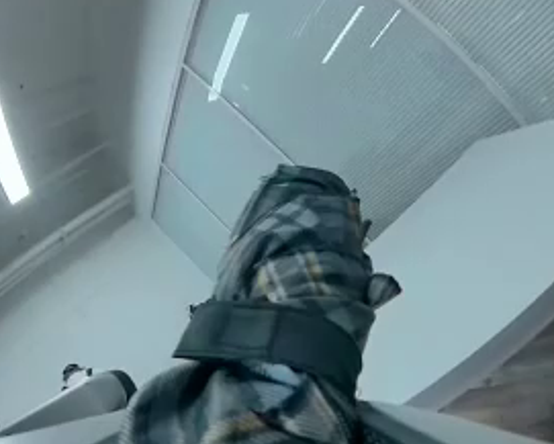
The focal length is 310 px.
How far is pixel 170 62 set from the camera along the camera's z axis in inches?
74.44

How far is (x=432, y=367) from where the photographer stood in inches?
15.07

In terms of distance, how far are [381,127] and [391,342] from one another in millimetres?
1162

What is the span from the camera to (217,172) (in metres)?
2.29

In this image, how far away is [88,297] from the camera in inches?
108.49

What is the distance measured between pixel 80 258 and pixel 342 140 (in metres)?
2.84

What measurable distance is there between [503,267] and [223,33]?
1.76 metres

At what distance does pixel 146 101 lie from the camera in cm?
222.9

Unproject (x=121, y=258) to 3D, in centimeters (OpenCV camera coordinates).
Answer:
(-163.5, 37.7, 303.7)

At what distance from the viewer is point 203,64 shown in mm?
1806

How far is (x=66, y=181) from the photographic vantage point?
9.076 feet

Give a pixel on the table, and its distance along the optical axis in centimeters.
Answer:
[538,222], 43.4 centimeters

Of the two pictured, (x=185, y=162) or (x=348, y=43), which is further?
(x=185, y=162)

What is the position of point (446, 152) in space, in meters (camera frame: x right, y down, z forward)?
(0.774, -0.324, 1.302)

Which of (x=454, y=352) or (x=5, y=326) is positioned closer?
(x=454, y=352)

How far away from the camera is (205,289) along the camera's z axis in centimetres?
317.3

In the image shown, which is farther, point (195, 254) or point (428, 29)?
point (195, 254)

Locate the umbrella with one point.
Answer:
(272, 326)

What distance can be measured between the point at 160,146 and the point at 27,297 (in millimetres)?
2055
